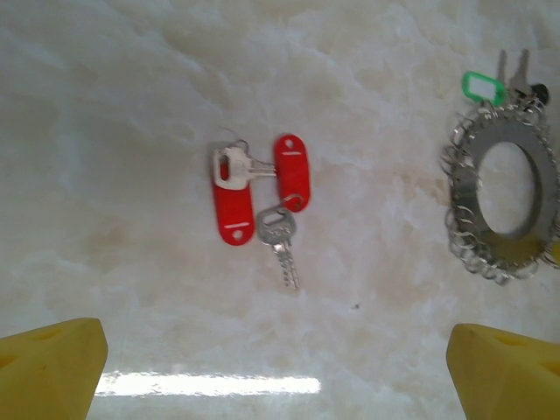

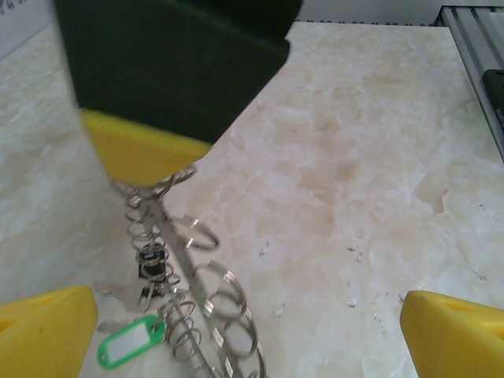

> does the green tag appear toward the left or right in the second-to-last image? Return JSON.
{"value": "right"}
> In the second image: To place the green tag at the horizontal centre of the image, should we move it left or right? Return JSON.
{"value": "right"}
